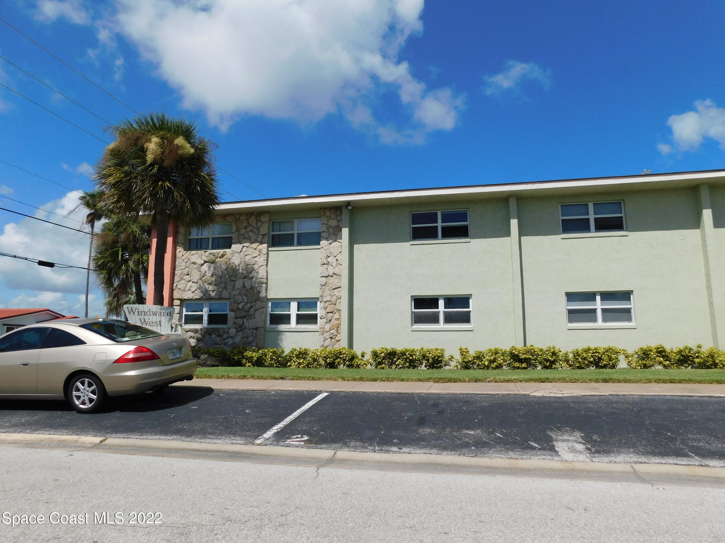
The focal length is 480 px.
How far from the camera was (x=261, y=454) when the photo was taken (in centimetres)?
588

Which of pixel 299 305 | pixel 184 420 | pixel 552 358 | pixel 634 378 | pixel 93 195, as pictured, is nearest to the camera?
pixel 184 420

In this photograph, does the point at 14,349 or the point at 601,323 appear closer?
the point at 14,349

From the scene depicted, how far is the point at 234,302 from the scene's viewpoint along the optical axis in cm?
1705

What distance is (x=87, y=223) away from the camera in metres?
28.4

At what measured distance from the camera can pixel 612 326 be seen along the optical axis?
46.5 ft

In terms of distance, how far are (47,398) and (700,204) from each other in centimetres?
1660

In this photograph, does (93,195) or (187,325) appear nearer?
(187,325)

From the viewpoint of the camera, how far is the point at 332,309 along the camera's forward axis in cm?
1606

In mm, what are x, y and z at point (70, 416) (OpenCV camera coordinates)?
(-4614, 2293, 7621)

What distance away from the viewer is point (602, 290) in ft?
47.1

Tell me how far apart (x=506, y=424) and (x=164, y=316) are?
10601mm

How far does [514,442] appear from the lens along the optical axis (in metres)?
5.84

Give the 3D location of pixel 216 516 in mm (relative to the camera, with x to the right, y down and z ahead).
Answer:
(-1196, 2001, 3936)

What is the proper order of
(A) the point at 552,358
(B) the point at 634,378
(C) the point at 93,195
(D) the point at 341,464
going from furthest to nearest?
1. (C) the point at 93,195
2. (A) the point at 552,358
3. (B) the point at 634,378
4. (D) the point at 341,464

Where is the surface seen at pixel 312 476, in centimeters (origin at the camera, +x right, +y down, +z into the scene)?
(-51, 212, 498)

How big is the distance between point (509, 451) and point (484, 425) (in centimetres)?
94

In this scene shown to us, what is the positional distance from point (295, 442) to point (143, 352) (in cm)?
320

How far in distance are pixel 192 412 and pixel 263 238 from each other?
10.1 m

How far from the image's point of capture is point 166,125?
553 inches

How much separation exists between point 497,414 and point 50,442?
244 inches

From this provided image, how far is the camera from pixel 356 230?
1644 centimetres

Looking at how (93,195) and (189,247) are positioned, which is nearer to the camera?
(189,247)
